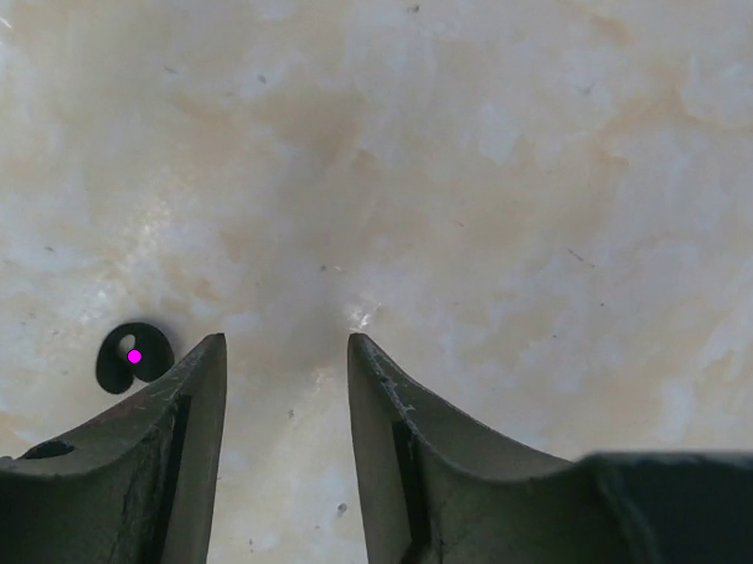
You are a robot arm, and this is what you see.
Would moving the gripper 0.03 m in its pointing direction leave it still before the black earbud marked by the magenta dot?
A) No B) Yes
A)
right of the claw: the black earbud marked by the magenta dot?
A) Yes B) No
B)
